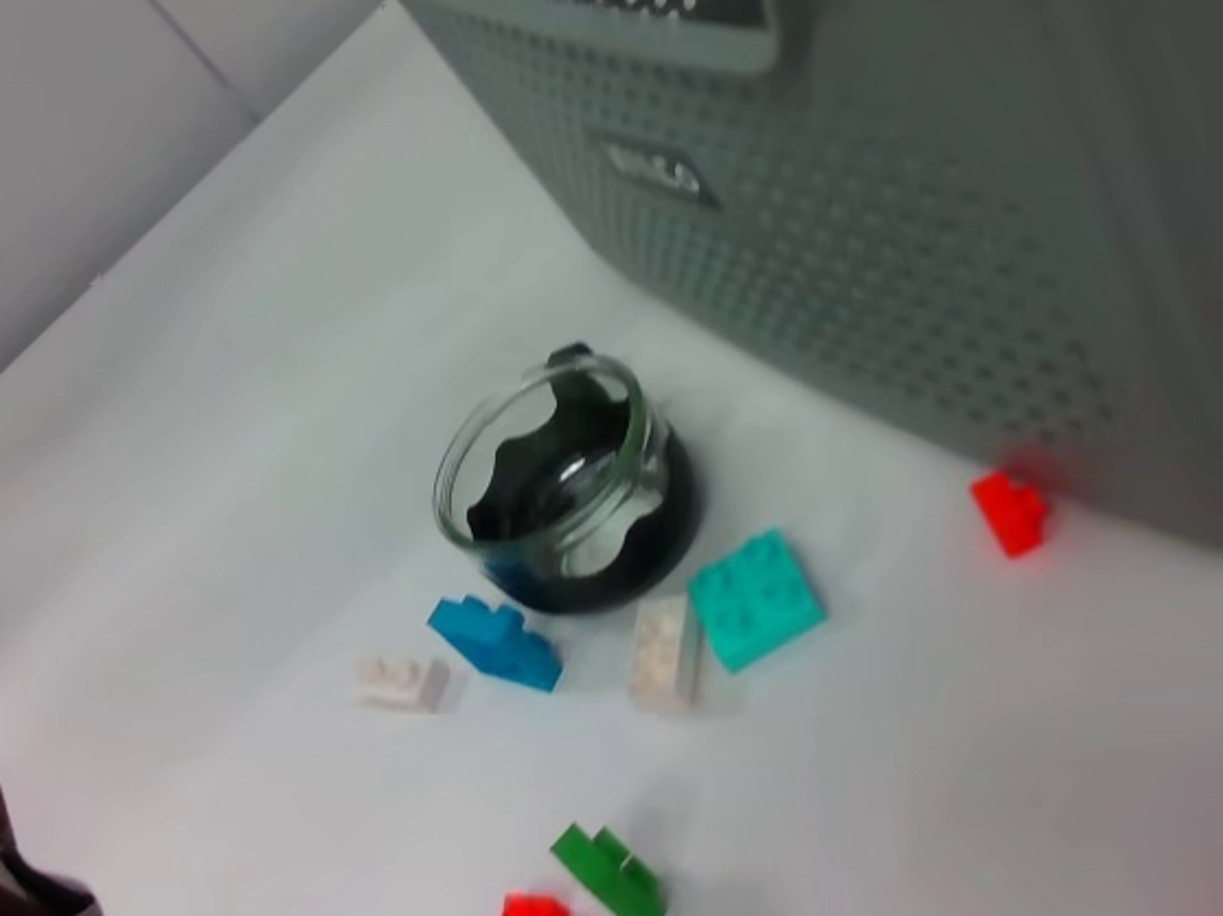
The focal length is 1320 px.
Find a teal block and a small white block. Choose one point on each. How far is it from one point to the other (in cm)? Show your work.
Teal block: pixel (752, 599), depth ≈ 37.5 cm
Small white block: pixel (665, 632), depth ≈ 38.5 cm
Gap in the image plane ≈ 2.6 cm
Depth gap = 38.5 − 37.5 = 1.0 cm
Straight-line distance = √(gap in the image plane² + depth gap²) = √(2.6² + 1.0²) = 2.8 cm
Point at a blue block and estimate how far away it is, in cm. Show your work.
Location: (494, 640)
Edges: (456, 601), (548, 688)
Size in pixels = √((548 − 456)² + (688 − 601)²) = 127 px
Physical size ≈ 3.9 cm
Distance = focal length × physical size ÷ size in pixels = 1320 × 3.9 ÷ 127 = 40.5 cm
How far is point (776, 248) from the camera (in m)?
0.34
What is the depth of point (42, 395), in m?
0.76
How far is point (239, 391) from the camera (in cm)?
63.4
